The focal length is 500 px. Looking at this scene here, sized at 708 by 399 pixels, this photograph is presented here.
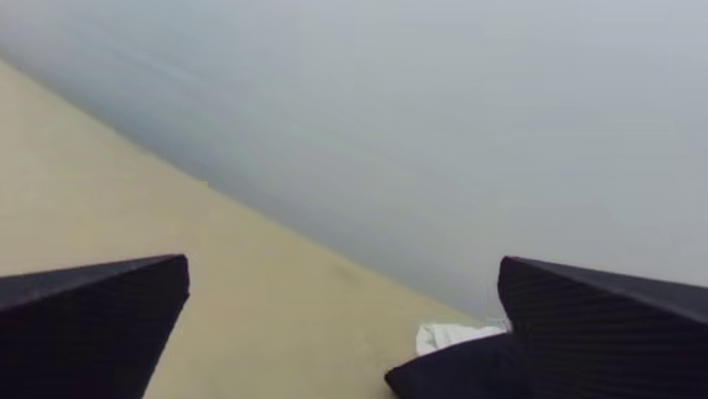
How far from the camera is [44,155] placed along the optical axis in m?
0.443

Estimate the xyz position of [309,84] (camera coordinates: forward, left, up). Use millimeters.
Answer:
(607, 55, 142)

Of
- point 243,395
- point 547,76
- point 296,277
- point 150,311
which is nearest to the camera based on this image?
point 150,311

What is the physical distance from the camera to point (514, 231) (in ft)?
2.003

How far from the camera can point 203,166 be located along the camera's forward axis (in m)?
0.646

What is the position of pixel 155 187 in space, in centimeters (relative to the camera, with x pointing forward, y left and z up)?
(51.5, 21.5, 0.9)

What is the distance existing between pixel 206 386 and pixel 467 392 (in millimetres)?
174

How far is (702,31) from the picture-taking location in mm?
522

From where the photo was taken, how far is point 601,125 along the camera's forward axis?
1.870 ft

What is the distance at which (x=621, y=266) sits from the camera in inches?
23.71

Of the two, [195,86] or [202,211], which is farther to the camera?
[195,86]

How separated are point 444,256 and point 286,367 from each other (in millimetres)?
334

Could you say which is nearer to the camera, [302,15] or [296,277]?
[296,277]

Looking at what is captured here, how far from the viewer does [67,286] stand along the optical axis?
65mm

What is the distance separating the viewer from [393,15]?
57.6cm

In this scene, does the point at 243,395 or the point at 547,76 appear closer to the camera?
the point at 243,395

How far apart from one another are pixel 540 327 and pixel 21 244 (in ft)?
1.157

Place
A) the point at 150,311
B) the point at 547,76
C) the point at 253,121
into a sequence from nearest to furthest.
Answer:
the point at 150,311, the point at 547,76, the point at 253,121

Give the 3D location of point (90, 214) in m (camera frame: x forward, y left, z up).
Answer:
(0.397, 0.232, -0.018)

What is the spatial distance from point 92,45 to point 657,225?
840 mm

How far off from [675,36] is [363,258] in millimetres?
510

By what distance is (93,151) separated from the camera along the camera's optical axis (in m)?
0.518

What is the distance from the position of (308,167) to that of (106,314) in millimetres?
557
